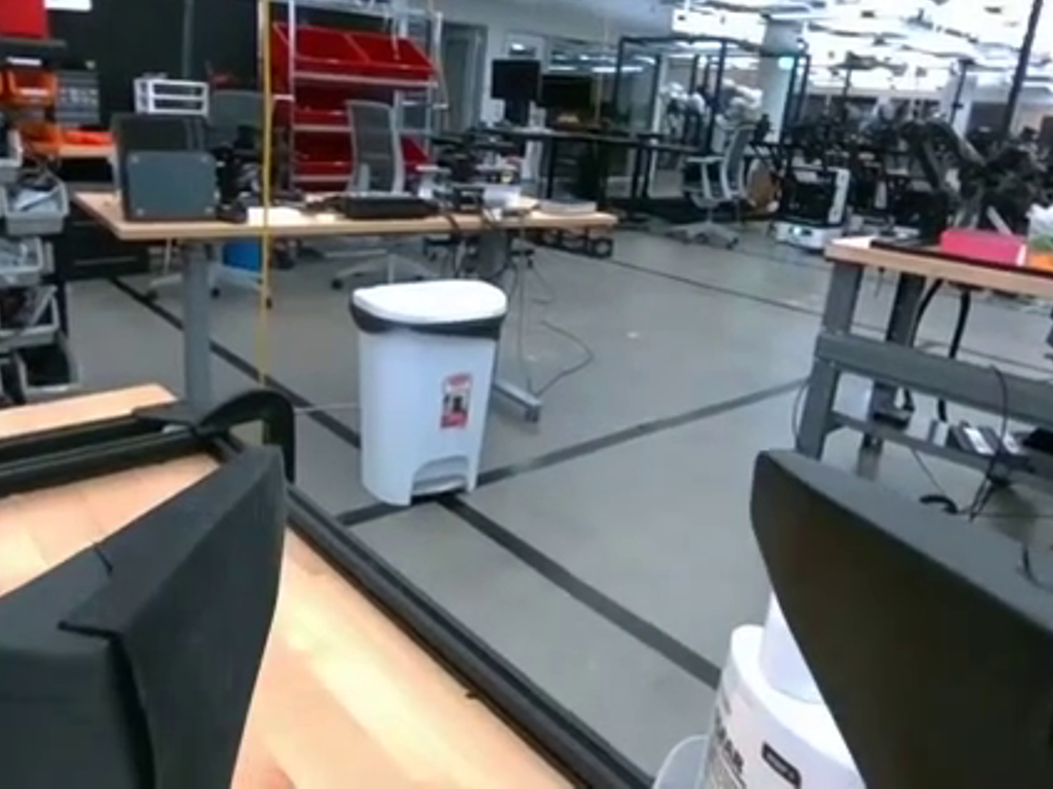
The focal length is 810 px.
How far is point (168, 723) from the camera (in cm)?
7.0
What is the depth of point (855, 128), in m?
5.324
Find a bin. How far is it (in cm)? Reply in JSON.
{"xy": [426, 319], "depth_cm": 212.7}
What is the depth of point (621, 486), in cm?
256.4
